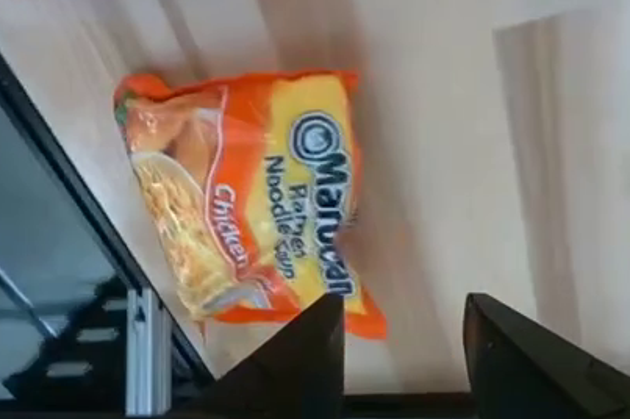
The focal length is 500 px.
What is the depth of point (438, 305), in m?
0.278
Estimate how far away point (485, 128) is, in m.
0.214
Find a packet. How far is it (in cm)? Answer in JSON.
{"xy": [246, 157], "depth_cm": 22.0}
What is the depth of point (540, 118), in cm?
20.7
